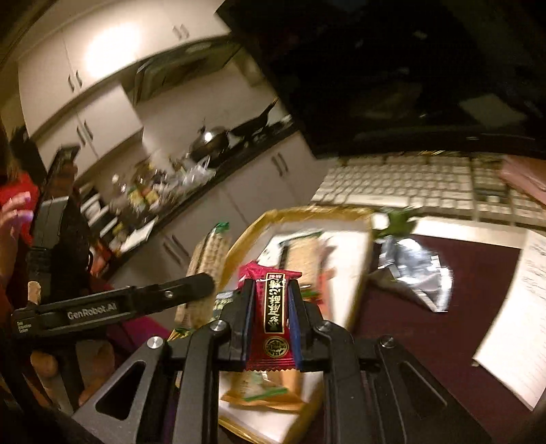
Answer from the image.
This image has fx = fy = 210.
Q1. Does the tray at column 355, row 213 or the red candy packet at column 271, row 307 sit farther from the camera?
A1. the tray

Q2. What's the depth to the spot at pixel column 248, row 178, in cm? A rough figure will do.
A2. 109 centimetres

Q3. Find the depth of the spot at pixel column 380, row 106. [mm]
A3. 271 millimetres

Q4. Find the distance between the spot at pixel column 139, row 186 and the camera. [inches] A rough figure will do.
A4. 40 inches

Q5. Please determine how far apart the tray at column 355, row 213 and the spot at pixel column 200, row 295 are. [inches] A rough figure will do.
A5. 9 inches

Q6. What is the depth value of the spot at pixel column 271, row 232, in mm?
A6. 350 millimetres

